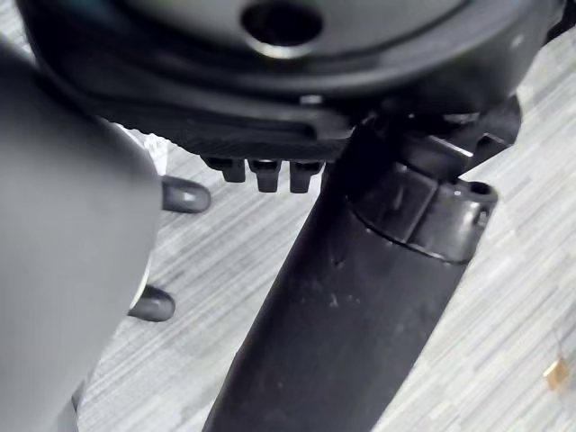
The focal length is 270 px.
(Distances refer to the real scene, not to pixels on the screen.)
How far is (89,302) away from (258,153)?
102 millimetres

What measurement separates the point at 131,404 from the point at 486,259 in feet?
3.152

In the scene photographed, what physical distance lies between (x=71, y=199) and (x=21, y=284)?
0.032 meters

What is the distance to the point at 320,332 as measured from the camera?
68 millimetres

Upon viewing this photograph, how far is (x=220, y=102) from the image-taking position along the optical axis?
0.052 meters

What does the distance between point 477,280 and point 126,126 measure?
0.893 m

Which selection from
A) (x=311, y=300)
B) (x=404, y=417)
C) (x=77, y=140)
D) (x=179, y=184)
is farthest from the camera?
(x=404, y=417)

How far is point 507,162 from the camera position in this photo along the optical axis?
74.3 centimetres

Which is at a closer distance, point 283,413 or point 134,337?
point 283,413

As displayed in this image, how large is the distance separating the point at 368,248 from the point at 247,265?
1.865 ft

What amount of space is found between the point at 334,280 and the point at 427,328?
0.026 m

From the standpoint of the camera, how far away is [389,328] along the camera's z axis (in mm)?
67

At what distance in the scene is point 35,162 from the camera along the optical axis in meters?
0.083

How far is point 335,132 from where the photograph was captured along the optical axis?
61mm

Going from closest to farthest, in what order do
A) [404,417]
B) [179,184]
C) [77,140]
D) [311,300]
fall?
[311,300], [77,140], [179,184], [404,417]

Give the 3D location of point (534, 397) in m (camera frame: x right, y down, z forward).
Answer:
(0.747, 0.532, 0.841)

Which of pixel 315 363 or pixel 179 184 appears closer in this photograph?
pixel 315 363

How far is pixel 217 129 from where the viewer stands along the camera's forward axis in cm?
6.1

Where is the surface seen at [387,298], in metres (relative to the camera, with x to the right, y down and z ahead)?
(0.021, 0.017, 0.066)

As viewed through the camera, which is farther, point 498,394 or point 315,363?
point 498,394

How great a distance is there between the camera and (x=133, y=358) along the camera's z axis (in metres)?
0.578

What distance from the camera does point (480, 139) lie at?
0.205 ft

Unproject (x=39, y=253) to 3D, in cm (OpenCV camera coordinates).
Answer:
(-8.7, 0.8, 8.9)
